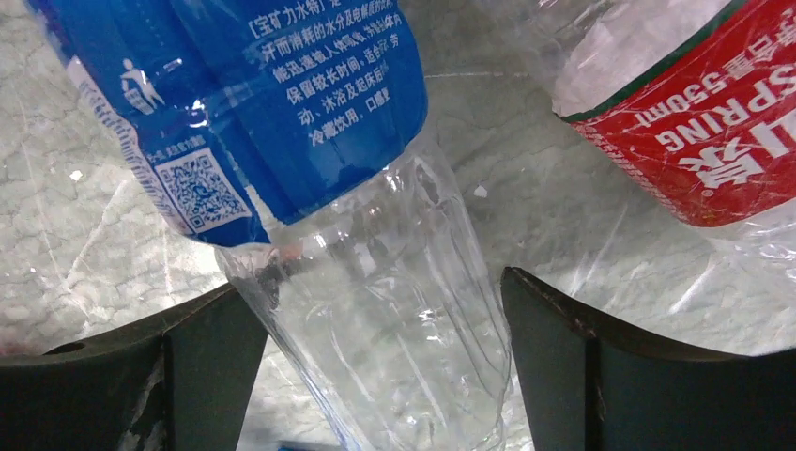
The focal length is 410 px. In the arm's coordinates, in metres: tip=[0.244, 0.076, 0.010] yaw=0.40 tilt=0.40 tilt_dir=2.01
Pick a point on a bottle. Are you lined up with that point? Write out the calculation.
Bottle: at (665, 74)
Where the gripper would land: (389, 274)
Offset right in the image ~ 0.056 m
Offset up in the image ~ 0.075 m
Image right, in the arm's axes = (cos(yaw), sin(yaw)) = (cos(0.40), sin(0.40)) = (0.921, 0.389)
Image up, in the arm's axes = (-sin(yaw), cos(yaw)) = (-0.389, 0.921)
Move = offset right * image right + offset up * image up = 0.056 * (0.921, 0.389) + 0.075 * (-0.389, 0.921) = (0.022, 0.091) m
New position = tip + move = (0.244, 0.076) + (0.022, 0.091) = (0.266, 0.167) m
Length of the move = sqrt(0.022**2 + 0.091**2) = 0.094 m
Lined up (within 0.02 m)? 0.094 >= 0.02, so no
